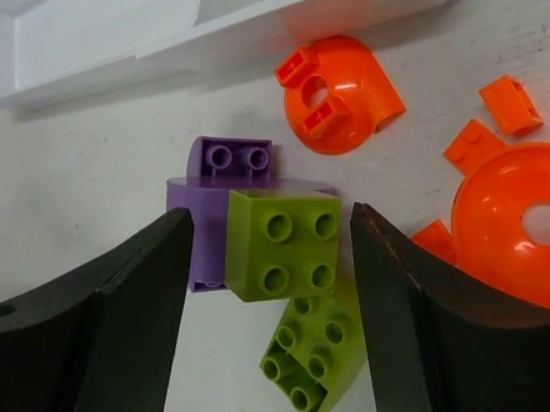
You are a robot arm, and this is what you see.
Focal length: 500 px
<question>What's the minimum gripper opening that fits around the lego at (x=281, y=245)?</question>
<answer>34 mm</answer>
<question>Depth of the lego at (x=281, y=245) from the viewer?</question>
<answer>136 mm</answer>
